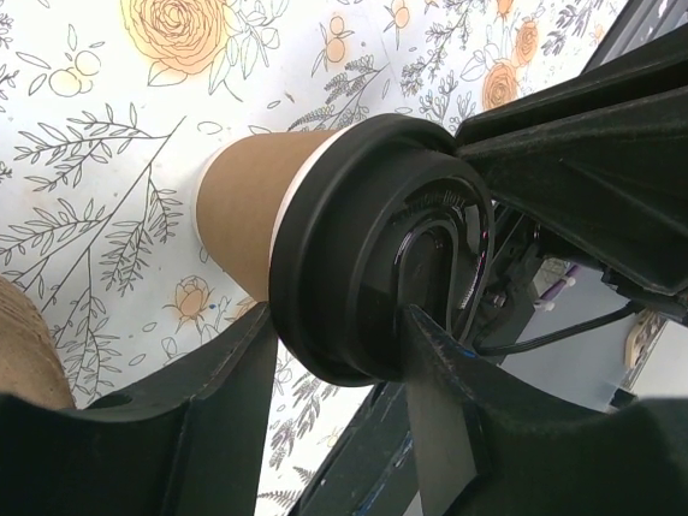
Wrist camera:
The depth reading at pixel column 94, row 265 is 18.3 centimetres.
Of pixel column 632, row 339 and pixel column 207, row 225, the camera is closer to pixel column 207, row 225.
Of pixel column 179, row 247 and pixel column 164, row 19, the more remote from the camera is pixel column 179, row 247.
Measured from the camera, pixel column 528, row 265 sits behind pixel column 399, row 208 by 26.9 centimetres.
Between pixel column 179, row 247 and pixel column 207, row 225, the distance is 2.3 centimetres.
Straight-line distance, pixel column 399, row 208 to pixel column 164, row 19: 12.2 centimetres.
